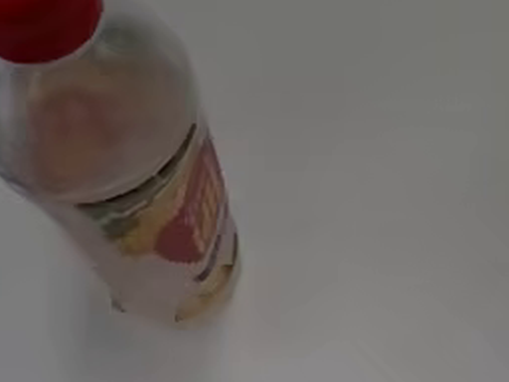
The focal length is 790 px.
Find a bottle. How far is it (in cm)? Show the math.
Pixel: (104, 146)
Edge pixels: (15, 188), (174, 44)
Size in pixels = √((174 − 15)² + (188 − 44)²) = 215 px
Actual size ≈ 6.1 cm
Distance from the camera = focal length × actual size ÷ size in pixels = 790 × 6.1 ÷ 215 = 22.4 cm
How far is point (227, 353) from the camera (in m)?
0.343
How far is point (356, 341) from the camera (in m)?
0.347
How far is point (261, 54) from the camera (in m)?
0.408
